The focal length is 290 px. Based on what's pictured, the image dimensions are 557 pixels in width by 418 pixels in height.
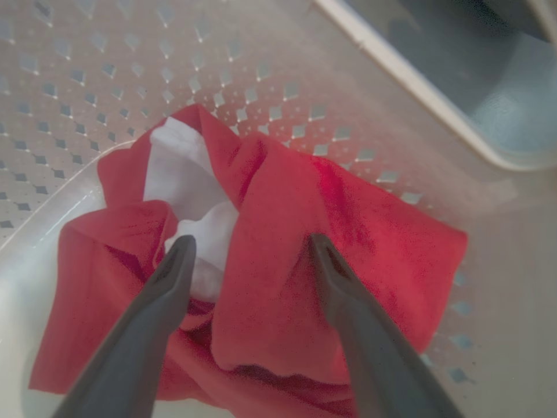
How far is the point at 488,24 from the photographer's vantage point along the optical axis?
253 millimetres

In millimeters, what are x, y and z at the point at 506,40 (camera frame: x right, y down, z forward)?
(206, -152, 256)

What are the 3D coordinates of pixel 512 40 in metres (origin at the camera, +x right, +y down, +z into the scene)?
(0.211, -0.152, 0.256)

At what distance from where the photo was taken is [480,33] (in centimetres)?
25.3

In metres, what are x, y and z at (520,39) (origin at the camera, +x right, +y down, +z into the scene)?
(0.219, -0.153, 0.256)

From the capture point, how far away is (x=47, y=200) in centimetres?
13.8

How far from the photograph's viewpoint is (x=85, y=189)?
0.491 feet

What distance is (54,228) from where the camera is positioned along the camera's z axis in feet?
0.481

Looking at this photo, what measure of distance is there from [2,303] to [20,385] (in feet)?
0.147

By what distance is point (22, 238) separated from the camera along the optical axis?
0.136 meters

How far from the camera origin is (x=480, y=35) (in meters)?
0.253

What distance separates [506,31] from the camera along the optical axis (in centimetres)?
25.6

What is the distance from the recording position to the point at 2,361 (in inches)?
5.35
